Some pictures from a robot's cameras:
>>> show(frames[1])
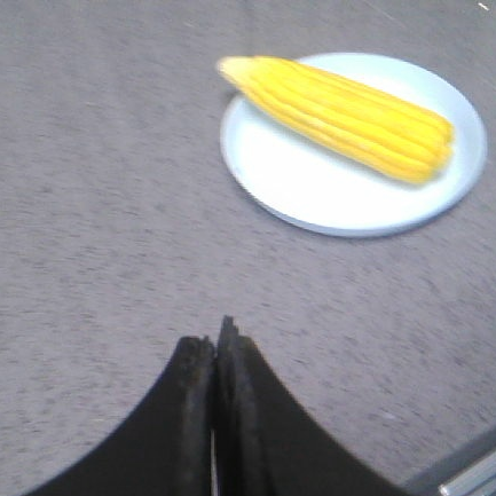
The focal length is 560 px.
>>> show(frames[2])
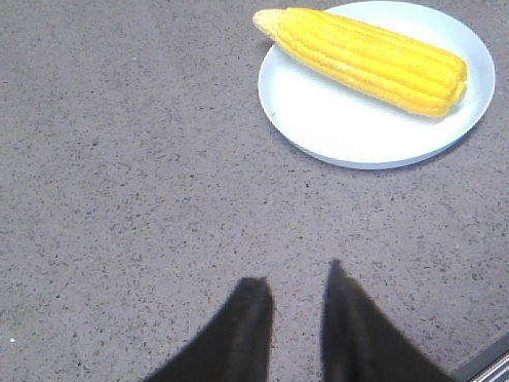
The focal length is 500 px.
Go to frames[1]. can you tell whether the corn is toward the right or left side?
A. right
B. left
A. right

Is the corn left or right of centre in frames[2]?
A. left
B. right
B. right

